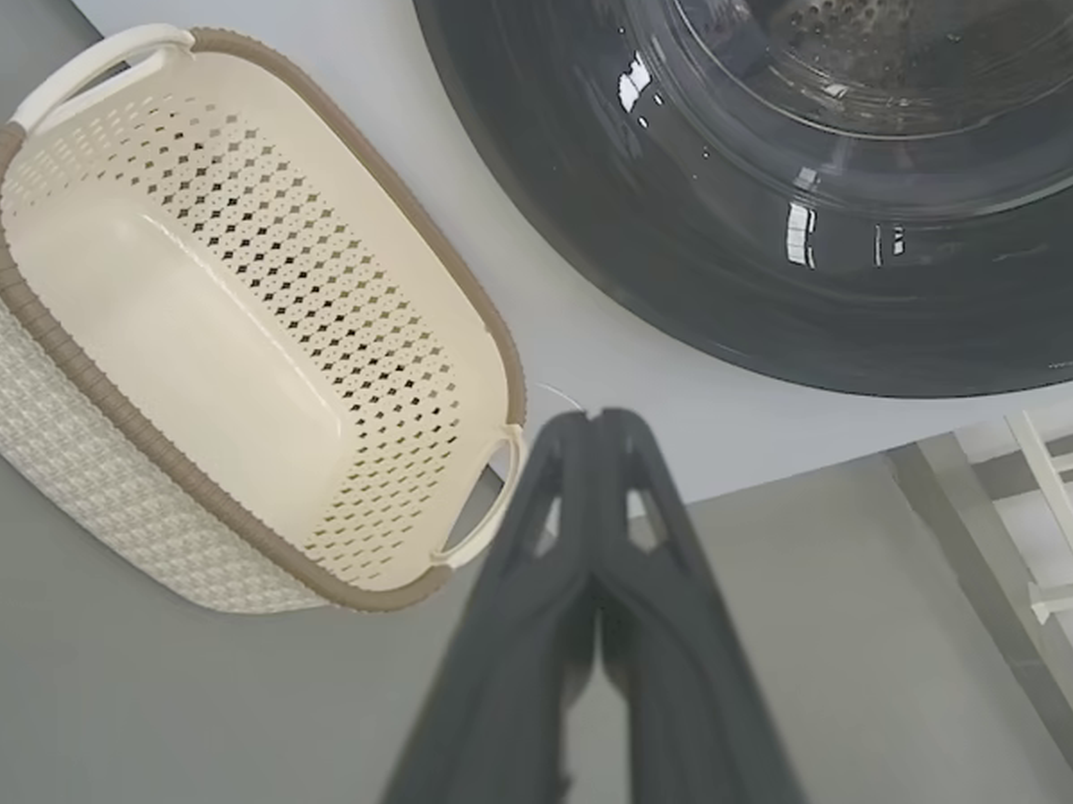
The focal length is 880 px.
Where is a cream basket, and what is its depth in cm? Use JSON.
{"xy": [210, 333], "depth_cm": 54.4}
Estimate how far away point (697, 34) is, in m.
0.461
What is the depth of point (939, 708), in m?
1.321
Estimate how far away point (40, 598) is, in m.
0.410
